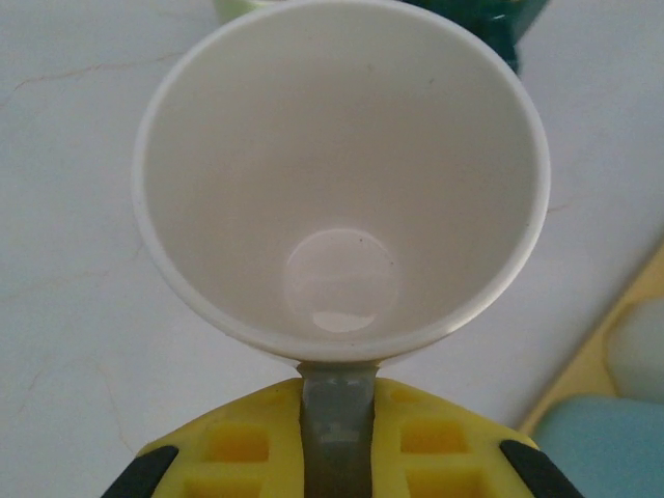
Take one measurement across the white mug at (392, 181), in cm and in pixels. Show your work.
True span ≈ 7.7 cm
Edge pixels: (133, 181), (549, 181)
Span in pixels = 549 - 133 = 416 px
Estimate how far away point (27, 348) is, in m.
0.243
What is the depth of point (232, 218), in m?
0.112
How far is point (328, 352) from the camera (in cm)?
6.0
